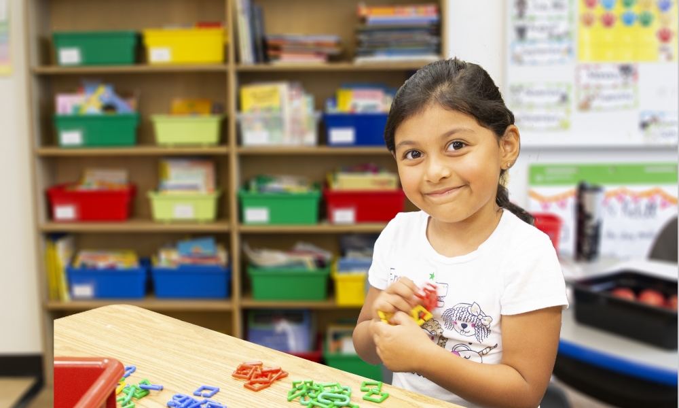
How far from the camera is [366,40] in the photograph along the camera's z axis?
272 cm

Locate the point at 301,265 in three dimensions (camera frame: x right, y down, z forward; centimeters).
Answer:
(-19, 30, 289)

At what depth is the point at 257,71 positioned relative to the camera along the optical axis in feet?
9.73

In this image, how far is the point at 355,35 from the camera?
9.68ft

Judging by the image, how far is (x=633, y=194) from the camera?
3125 millimetres

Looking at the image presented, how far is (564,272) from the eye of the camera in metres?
1.92

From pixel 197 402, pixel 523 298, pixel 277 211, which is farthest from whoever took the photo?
pixel 277 211

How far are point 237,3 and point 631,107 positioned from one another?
202cm

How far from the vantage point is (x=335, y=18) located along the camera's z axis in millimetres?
2957

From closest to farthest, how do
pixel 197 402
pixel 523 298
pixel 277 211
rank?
pixel 197 402 → pixel 523 298 → pixel 277 211

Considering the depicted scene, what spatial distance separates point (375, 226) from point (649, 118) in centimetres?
153

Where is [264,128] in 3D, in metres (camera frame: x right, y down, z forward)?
(-0.35, -0.35, 2.78)

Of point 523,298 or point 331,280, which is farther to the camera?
point 331,280

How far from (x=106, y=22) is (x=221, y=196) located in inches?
41.0

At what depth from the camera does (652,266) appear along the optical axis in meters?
2.03

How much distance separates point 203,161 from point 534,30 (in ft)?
5.88

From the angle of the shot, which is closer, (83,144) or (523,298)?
(523,298)

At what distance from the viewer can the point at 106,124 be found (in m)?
2.84

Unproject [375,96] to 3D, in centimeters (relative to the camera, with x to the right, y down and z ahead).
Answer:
(17, -50, 278)

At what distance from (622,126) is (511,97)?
586mm

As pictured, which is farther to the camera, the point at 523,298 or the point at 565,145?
the point at 565,145

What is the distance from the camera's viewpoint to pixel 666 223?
2.79 meters

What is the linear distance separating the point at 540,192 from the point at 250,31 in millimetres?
1700
